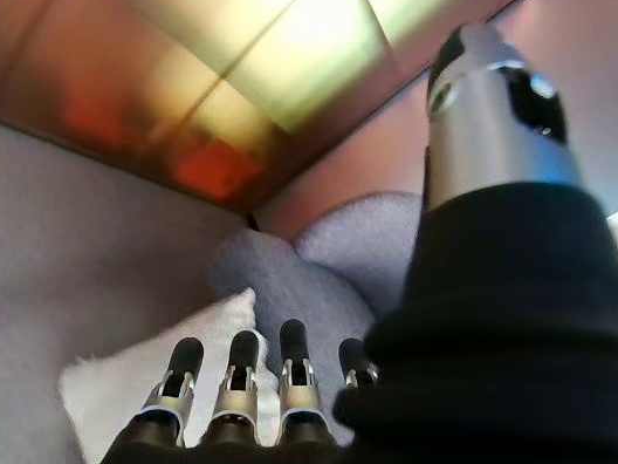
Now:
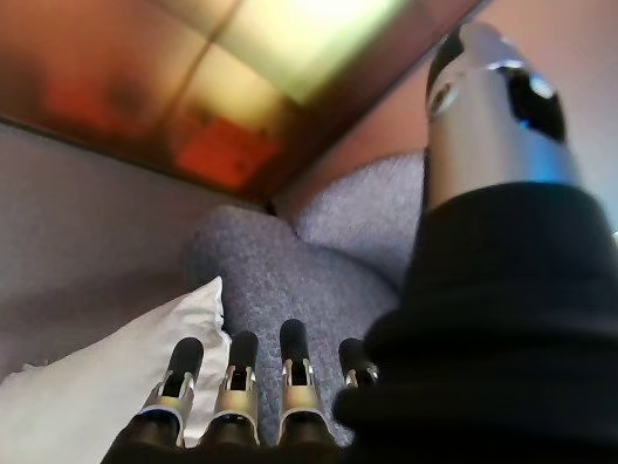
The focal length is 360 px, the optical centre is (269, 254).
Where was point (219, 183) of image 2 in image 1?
[208, 193]
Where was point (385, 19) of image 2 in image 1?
[363, 72]
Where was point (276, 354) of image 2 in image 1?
hidden
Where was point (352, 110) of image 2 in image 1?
[328, 139]
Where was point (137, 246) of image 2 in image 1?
[148, 253]
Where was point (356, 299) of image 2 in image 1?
[340, 305]
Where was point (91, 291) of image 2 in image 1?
[117, 293]
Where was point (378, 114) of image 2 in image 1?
[350, 145]
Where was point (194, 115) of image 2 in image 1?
[195, 136]
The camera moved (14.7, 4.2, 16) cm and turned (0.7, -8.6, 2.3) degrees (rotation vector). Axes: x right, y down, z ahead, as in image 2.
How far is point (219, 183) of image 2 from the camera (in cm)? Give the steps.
Same point in image 1: (208, 193)
Lens distortion: small
Without the rotation = (208, 193) rotated by (-0.7, 8.6, -2.3) degrees = (260, 200)
Shift in x = 260 - 219 = 41 px
Pixels from centre = 260 - 269 = -9 px
Depth = (focal length × move right - pixels from centre × move ahead) / shift = (360 × 14.7 - (-9) × 16) / 41 = (5292 - (-144)) / 41 = 5436 / 41 = 132.6 cm
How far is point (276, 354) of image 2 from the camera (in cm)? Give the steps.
Same point in image 1: hidden, so can't triangulate
Depth ≈ 50.6 cm
